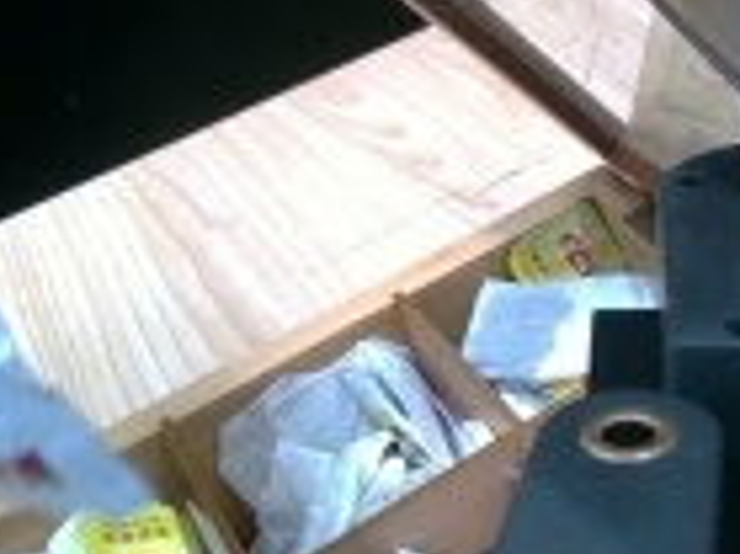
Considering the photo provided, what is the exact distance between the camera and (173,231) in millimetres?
544

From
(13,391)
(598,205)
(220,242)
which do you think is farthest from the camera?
(220,242)

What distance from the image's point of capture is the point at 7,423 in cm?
18.2

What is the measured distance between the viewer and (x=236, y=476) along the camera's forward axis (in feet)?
1.066

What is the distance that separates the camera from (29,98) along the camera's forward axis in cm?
99.9

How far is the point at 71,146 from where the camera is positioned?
1031 mm

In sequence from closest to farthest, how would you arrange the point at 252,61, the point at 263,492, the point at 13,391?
the point at 13,391
the point at 263,492
the point at 252,61

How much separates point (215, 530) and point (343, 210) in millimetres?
228

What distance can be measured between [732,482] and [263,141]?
522mm

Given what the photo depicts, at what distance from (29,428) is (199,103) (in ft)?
2.968

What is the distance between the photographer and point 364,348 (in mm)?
336

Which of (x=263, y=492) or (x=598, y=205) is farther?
(x=598, y=205)

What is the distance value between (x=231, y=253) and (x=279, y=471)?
21.3 centimetres

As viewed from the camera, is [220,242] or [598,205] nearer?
[598,205]

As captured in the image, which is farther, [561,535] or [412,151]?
[412,151]

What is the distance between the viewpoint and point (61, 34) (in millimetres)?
985

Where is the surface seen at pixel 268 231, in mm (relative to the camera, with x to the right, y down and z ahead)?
(-40, -21, 525)

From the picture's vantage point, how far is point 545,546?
63mm

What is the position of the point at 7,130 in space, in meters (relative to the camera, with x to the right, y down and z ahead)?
(-0.276, -0.119, 1.002)

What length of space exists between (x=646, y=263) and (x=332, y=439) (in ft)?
0.332

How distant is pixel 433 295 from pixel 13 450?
175mm

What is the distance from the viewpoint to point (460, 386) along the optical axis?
1.020 ft

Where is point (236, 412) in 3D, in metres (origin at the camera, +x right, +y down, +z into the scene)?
(-0.033, 0.036, 0.334)
